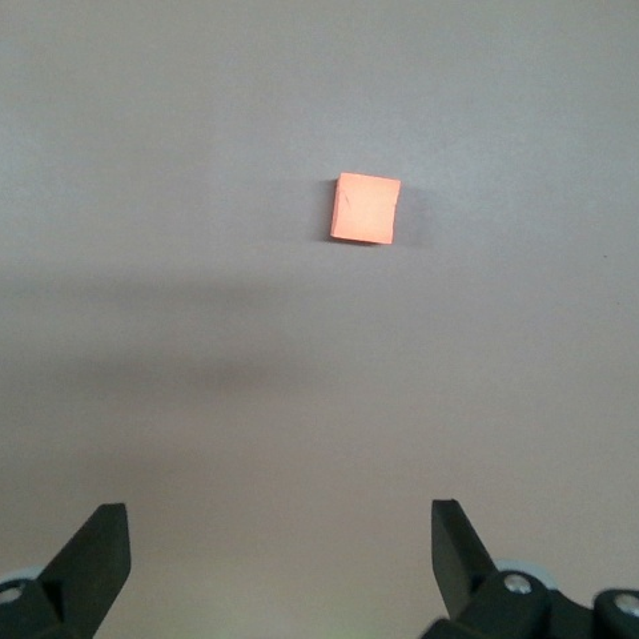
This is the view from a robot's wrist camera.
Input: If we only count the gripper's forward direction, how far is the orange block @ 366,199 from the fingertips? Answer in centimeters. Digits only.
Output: 37.0
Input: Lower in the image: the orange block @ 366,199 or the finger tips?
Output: the finger tips
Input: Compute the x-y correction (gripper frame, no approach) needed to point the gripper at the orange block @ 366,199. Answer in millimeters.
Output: right: 66 / up: 141
